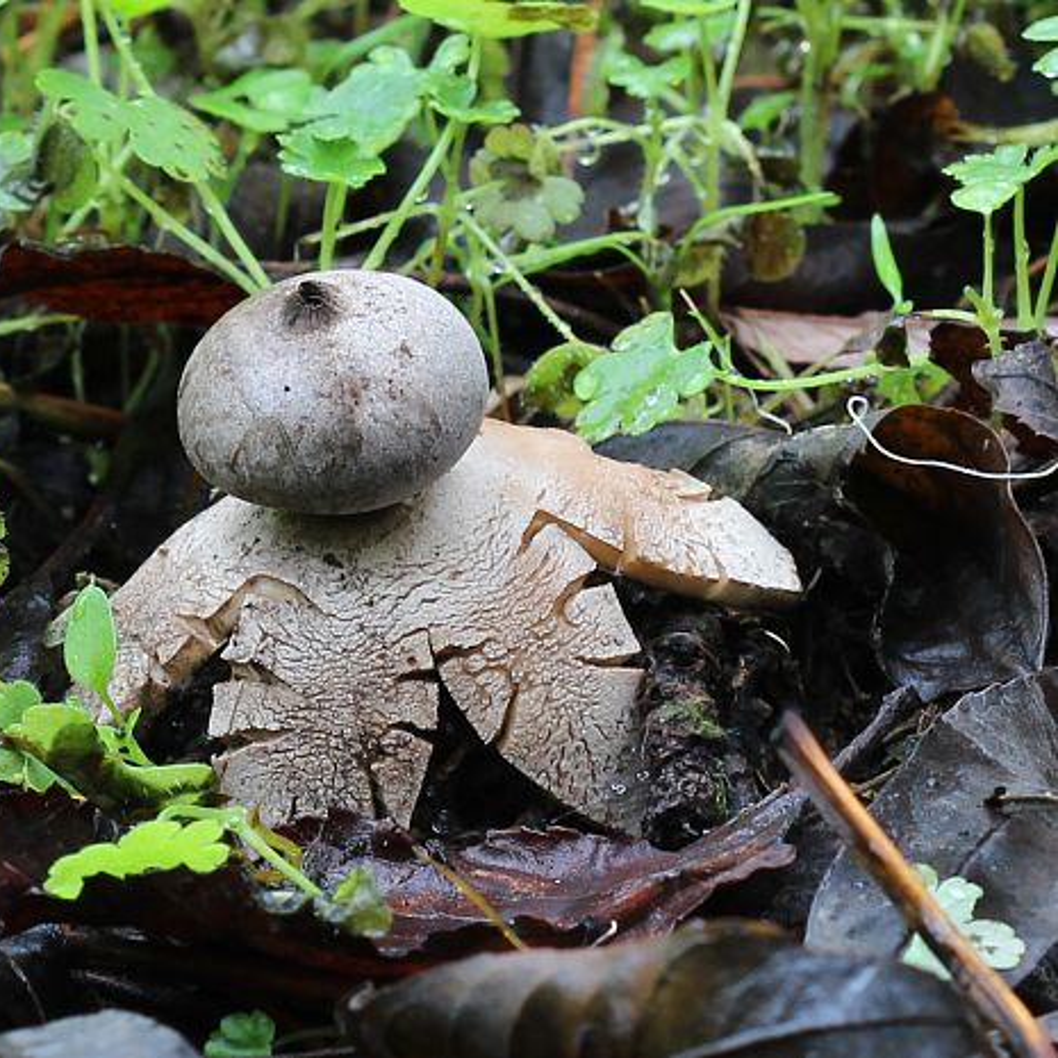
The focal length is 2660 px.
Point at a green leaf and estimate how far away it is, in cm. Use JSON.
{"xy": [142, 854], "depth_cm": 20.6}
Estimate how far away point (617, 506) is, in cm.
25.1
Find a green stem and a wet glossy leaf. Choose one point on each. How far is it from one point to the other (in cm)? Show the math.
Green stem: at (802, 381), depth ~ 25.9 cm
Wet glossy leaf: at (105, 285), depth ~ 28.7 cm
Gap in the image plane ~ 7.1 cm
Depth gap = 28.7 - 25.9 = 2.8 cm
Straight-line distance = sqrt(gap in the image plane**2 + depth gap**2) = sqrt(7.1**2 + 2.8**2) = 7.6 cm
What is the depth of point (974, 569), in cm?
25.2
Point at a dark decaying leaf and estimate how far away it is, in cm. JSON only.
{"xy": [410, 886], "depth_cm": 22.2}
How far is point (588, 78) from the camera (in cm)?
36.3
